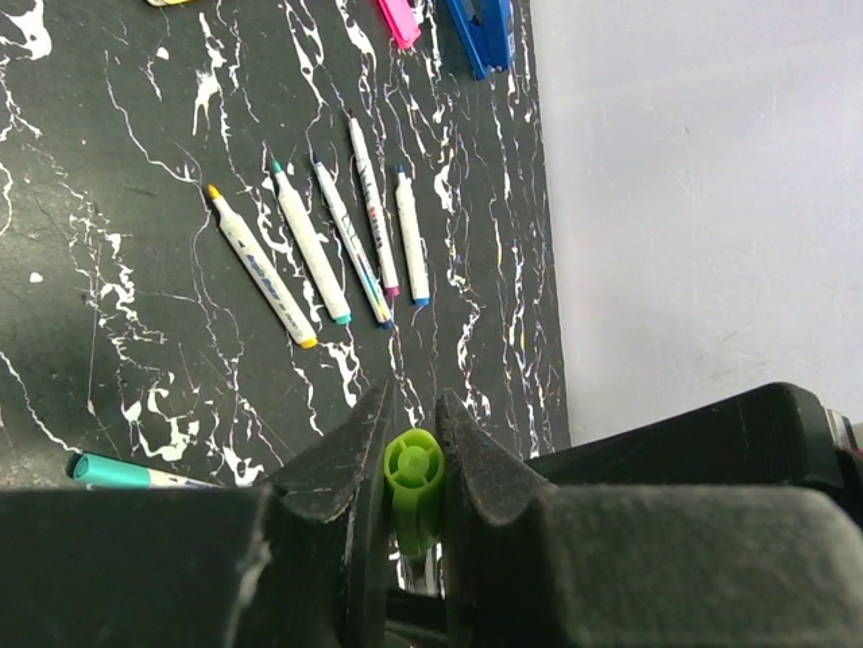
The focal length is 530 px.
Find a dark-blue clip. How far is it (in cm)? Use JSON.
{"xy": [487, 34], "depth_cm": 47.8}
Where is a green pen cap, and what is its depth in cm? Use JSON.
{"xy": [414, 466], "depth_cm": 10.0}
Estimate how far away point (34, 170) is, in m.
0.22
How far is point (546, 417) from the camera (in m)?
0.68
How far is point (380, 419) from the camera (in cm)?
11.3
